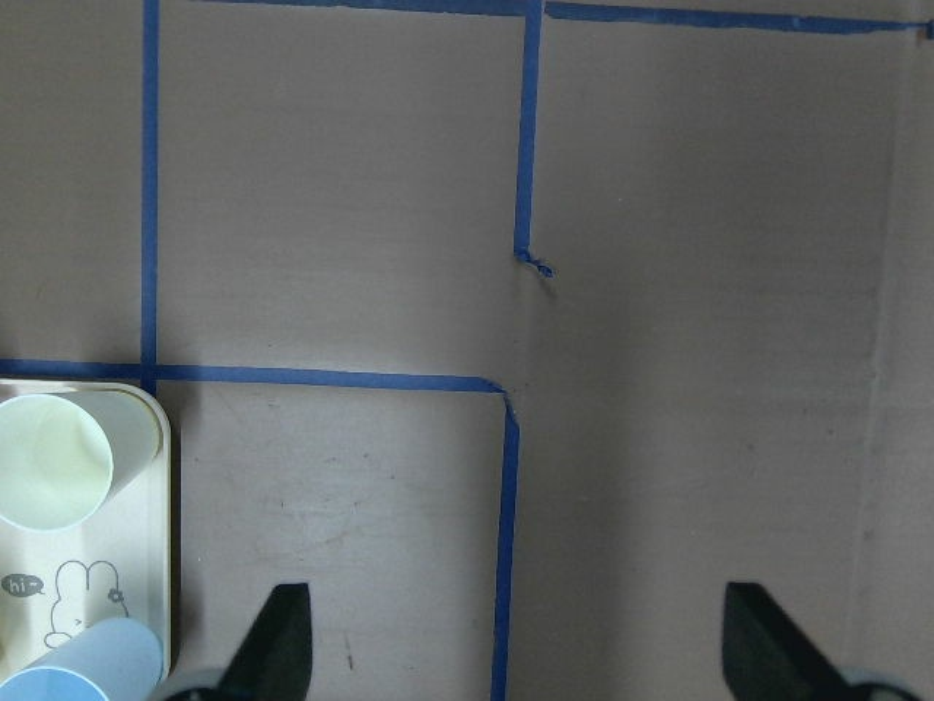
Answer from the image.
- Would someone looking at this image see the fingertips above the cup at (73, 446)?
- No.
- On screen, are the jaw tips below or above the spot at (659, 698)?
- In the picture, the jaw tips are above the spot at (659, 698).
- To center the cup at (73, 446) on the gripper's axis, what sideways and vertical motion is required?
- Go 27.8 cm left and 3.7 cm down.
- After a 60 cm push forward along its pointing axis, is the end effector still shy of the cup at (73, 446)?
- No
